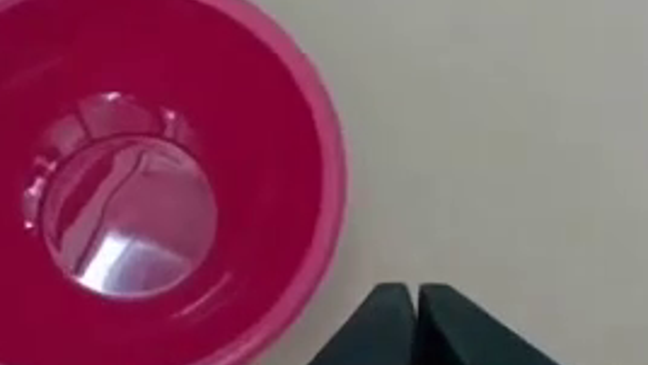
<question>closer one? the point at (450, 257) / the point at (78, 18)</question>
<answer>the point at (78, 18)</answer>
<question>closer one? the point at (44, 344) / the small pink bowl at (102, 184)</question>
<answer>the point at (44, 344)</answer>
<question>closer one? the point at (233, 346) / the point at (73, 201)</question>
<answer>the point at (233, 346)</answer>
